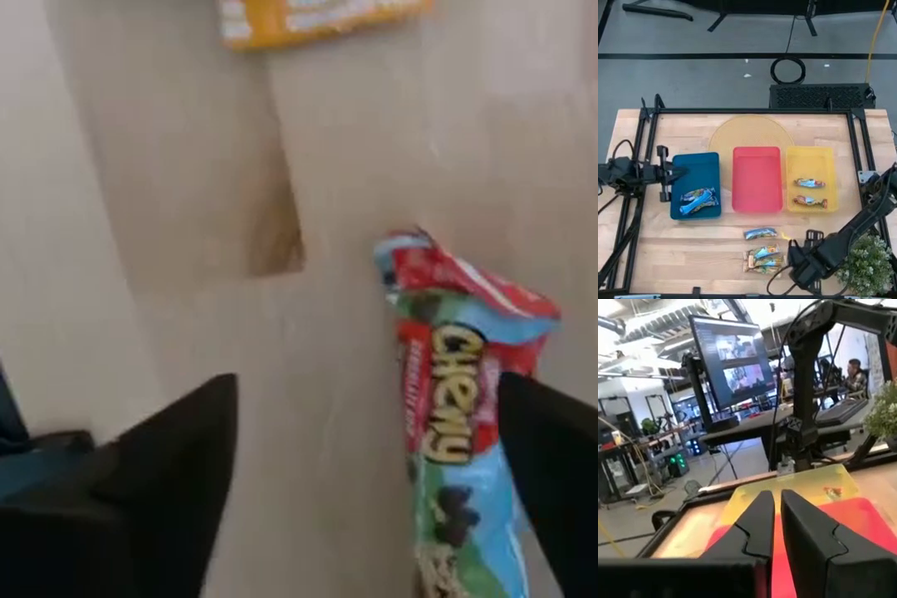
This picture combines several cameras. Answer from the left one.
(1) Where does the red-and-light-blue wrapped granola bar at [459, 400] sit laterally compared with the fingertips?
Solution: Just about 2.1 cm right.
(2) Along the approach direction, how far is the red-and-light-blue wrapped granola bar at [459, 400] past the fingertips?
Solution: That'd be 0.6 cm.
